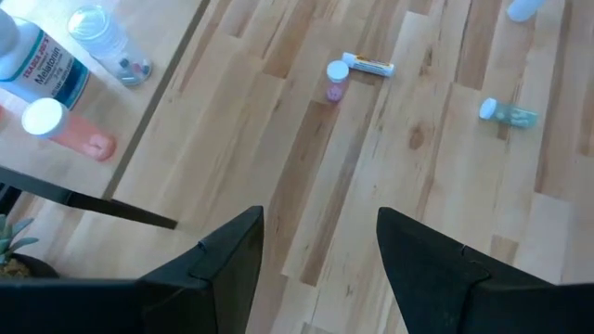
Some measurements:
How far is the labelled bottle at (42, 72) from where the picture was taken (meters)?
I'd say 0.223 m.
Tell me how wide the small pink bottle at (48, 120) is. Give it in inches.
Roughly 0.9 in.
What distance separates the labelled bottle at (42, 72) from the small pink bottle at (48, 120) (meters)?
Straight line: 0.061 m.
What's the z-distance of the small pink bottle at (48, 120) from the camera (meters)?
I'd say 0.191 m.
